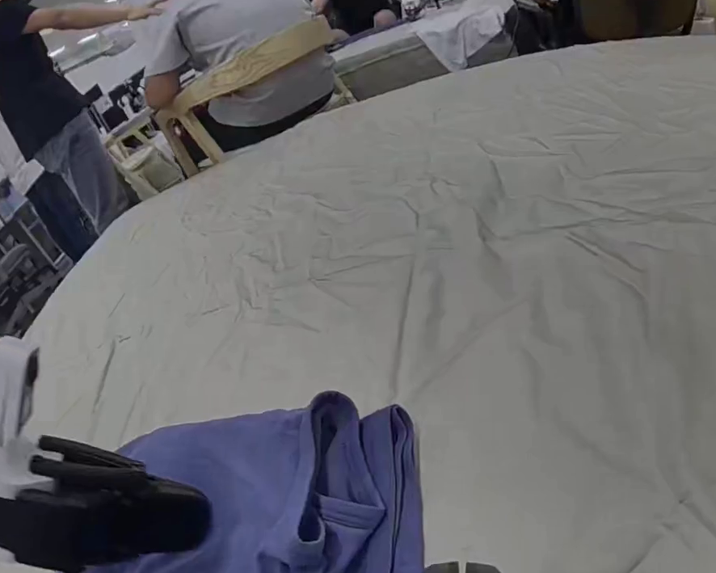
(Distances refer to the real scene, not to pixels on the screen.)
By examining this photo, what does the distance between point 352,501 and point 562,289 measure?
0.21m

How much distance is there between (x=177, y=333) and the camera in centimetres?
53.4

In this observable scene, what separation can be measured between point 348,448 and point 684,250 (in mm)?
290

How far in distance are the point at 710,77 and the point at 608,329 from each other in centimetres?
59.7

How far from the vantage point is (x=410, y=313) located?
370mm

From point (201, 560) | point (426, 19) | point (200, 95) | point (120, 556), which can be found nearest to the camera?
point (120, 556)

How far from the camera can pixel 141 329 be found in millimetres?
596

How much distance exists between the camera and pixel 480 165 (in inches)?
20.89

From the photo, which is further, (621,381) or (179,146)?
(179,146)

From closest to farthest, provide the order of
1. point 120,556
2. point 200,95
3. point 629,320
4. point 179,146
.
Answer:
point 120,556 < point 629,320 < point 200,95 < point 179,146

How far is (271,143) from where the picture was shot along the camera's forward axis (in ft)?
3.53

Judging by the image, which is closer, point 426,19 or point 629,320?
point 629,320

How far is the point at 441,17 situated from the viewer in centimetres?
192.3

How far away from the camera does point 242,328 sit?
1.542 feet

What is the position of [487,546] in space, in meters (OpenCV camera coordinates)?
(0.062, 0.132, 0.200)

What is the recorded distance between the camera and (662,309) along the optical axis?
0.859 feet

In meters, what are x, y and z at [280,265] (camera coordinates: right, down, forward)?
(-0.092, -0.026, 0.539)

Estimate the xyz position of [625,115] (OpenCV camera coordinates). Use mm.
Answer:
(332, -242, 510)

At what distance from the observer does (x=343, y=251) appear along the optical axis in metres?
0.50

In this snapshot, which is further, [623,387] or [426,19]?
[426,19]

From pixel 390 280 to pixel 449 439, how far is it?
0.18 metres

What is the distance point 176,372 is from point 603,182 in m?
0.48

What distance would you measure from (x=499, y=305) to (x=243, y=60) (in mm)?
1088
